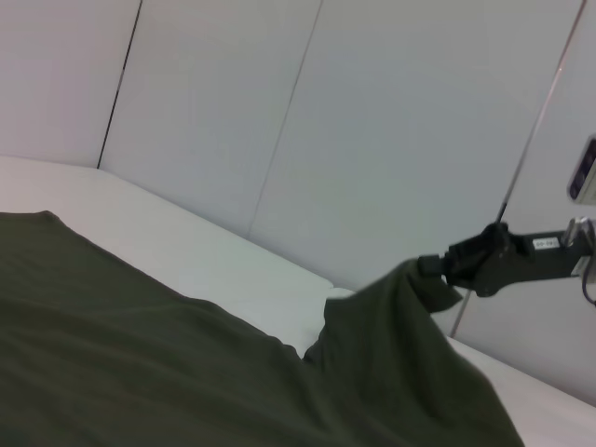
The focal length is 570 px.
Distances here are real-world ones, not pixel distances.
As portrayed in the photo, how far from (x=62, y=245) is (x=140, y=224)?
21.1cm

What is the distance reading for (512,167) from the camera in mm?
774

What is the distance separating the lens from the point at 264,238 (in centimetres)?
96.9

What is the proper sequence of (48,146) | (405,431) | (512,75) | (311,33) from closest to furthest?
(405,431) < (512,75) < (311,33) < (48,146)

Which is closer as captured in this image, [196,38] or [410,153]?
[410,153]

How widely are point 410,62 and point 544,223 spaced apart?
0.979 ft

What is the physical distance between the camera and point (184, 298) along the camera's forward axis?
1.951ft

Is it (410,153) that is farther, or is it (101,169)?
(101,169)

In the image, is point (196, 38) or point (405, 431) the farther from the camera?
point (196, 38)

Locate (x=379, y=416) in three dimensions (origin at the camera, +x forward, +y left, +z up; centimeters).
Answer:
(46.1, -7.1, -15.3)

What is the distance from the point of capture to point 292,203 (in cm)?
94.2

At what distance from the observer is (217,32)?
1013mm

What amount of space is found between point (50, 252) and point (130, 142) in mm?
552

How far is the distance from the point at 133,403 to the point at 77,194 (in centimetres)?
59.2

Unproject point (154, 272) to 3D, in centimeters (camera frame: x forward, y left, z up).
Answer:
(65.8, 15.9, -5.3)

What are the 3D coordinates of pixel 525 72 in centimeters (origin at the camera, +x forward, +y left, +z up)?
(76.6, -31.3, 20.8)

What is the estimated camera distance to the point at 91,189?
0.954m

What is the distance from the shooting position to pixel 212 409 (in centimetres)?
39.4

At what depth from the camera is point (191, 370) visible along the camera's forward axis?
0.438 meters

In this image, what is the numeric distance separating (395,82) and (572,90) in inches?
9.43

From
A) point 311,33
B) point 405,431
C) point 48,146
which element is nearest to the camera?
point 405,431

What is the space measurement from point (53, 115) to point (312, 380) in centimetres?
79.5

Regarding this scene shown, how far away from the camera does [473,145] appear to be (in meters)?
0.799
